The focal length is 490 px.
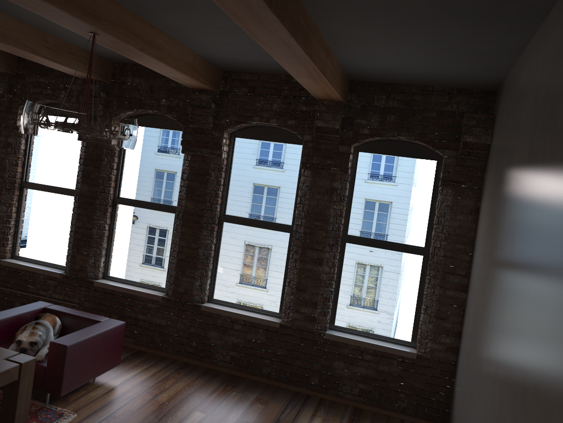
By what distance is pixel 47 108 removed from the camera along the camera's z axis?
10.6 feet

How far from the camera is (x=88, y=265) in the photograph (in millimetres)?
6085

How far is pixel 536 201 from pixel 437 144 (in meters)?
2.52

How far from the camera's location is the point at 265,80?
542 centimetres

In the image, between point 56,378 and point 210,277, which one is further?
point 210,277

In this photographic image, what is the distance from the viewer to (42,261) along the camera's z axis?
6.47 meters

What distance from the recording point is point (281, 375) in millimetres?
5351

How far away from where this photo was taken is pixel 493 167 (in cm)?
419

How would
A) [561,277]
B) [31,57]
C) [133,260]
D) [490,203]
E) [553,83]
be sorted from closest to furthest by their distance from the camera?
[561,277], [553,83], [490,203], [31,57], [133,260]

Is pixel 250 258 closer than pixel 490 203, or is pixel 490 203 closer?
pixel 490 203

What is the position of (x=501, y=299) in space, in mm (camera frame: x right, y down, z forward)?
(1350, 679, 2985)

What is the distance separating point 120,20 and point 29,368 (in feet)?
9.27

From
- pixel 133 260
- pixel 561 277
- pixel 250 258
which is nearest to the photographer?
pixel 561 277

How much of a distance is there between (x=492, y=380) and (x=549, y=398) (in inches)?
48.0

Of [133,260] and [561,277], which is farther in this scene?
[133,260]

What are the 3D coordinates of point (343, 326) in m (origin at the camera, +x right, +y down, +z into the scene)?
(0.68, 1.51, 5.34)

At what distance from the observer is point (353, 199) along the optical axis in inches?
211

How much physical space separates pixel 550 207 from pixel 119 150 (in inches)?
203

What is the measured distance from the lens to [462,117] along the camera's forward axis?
4844mm

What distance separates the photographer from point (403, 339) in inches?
203

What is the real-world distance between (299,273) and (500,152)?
2.42 meters

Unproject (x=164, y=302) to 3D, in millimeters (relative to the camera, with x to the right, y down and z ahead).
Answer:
(-1391, 1345, 5770)

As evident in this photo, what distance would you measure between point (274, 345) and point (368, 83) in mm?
3003
